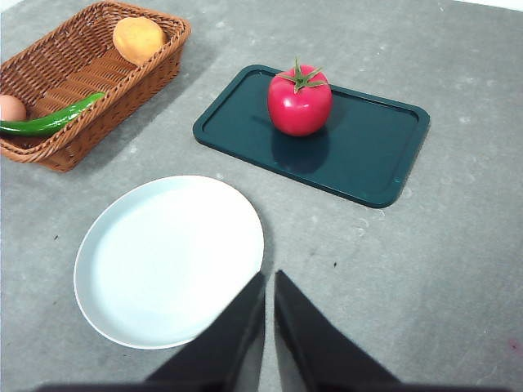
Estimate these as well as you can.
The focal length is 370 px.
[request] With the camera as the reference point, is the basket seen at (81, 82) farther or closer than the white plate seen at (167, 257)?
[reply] farther
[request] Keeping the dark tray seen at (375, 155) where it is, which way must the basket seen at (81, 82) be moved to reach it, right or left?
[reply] right
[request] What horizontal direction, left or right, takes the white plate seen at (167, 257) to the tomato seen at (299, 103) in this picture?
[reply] right
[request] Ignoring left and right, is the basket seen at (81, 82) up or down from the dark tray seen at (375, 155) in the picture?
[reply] up
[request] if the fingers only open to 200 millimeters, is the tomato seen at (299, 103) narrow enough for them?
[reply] yes
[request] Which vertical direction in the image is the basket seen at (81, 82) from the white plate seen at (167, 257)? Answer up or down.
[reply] up
